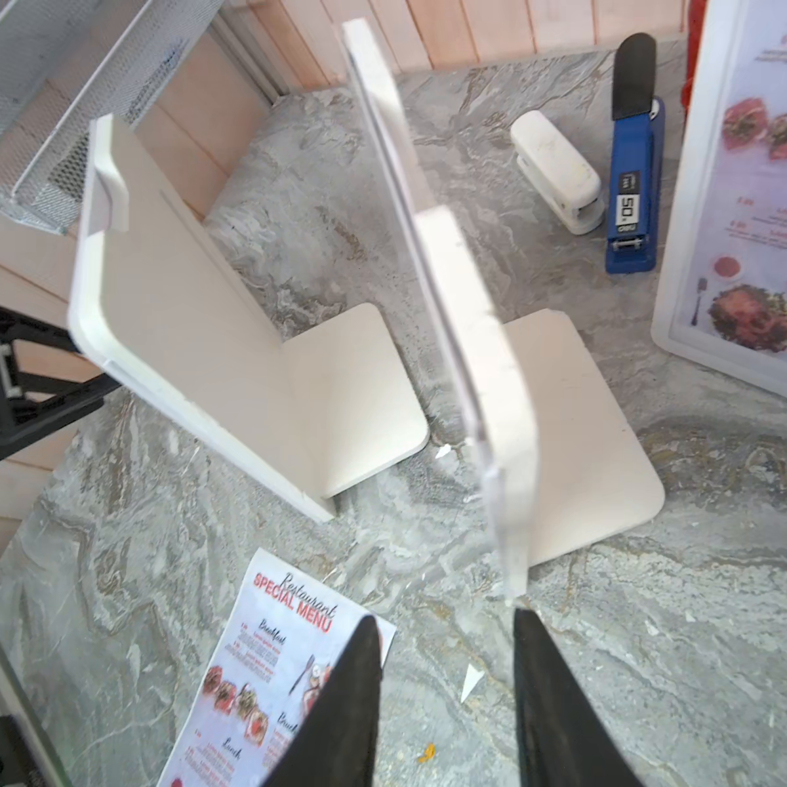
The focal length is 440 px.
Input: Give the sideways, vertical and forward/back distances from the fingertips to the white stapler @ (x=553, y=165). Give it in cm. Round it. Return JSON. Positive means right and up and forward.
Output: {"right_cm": 7, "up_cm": 8, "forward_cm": 30}
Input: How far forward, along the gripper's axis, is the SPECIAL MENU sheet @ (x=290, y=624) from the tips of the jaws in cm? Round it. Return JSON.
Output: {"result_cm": 15}
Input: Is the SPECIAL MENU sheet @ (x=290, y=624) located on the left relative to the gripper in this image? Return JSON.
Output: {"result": true}
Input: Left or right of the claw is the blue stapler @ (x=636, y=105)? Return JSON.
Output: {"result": "right"}
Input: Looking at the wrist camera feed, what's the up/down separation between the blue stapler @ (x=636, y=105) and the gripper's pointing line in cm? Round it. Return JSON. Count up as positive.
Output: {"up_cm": 12}
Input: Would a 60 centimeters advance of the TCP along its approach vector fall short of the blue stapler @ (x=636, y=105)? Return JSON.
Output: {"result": false}
